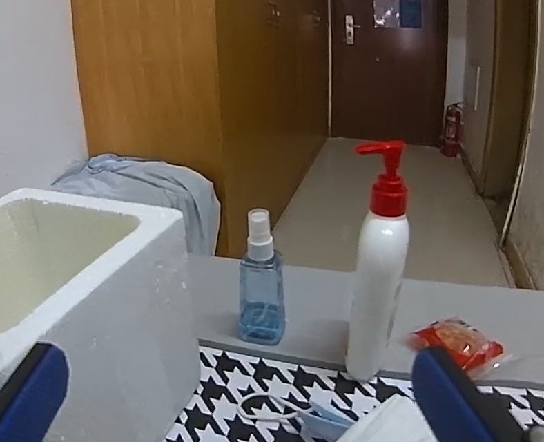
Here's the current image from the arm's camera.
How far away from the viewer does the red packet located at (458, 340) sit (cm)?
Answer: 35.0cm
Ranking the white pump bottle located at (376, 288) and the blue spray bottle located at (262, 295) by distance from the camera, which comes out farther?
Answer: the blue spray bottle
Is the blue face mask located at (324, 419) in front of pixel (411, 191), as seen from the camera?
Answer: yes
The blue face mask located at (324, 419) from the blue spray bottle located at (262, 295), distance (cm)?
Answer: 13.2cm
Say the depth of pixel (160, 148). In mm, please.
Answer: 1483mm
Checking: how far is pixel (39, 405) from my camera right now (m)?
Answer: 0.084m
